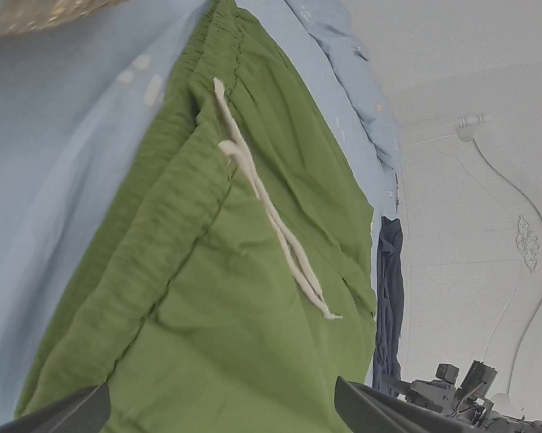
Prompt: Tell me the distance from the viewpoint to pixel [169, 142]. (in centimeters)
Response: Close to 12 centimeters.

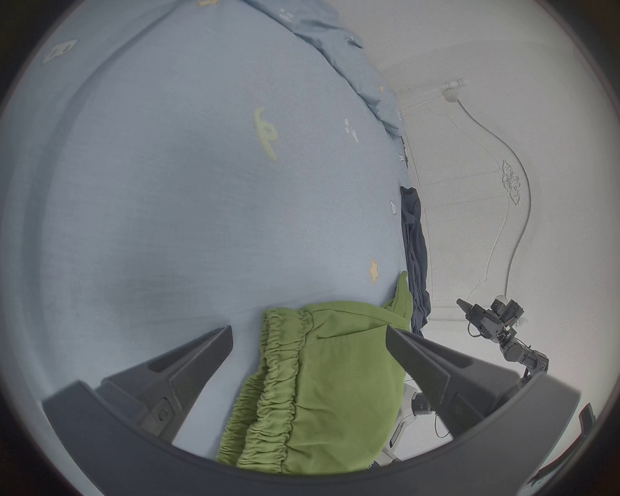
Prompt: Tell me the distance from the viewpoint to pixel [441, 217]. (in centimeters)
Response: Close to 73 centimeters.

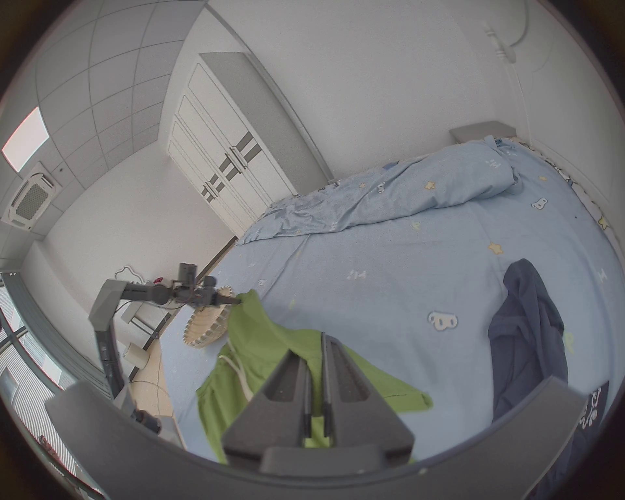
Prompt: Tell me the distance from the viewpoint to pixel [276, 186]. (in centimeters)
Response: Close to 140 centimeters.

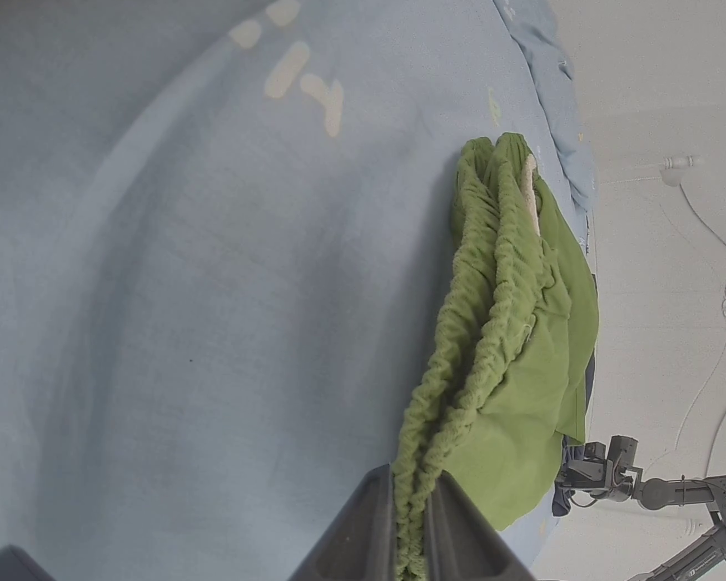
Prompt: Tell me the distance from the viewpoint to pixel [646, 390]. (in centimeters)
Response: Close to 60 centimeters.

